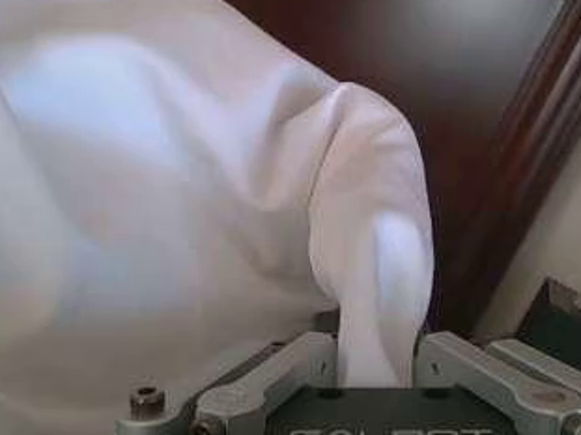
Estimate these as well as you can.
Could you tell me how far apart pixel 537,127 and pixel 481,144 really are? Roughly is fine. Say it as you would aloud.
Six centimetres

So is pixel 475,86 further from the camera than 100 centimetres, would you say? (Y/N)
N

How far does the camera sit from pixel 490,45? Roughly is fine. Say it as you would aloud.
Sixty-nine centimetres

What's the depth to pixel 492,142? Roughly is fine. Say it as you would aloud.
Seventy centimetres

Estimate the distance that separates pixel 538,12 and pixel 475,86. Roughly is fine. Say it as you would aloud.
Nine centimetres

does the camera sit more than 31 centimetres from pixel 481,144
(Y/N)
Y

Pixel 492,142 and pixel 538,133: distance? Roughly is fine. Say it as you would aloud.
Five centimetres

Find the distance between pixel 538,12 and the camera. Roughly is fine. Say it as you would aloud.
Sixty-seven centimetres

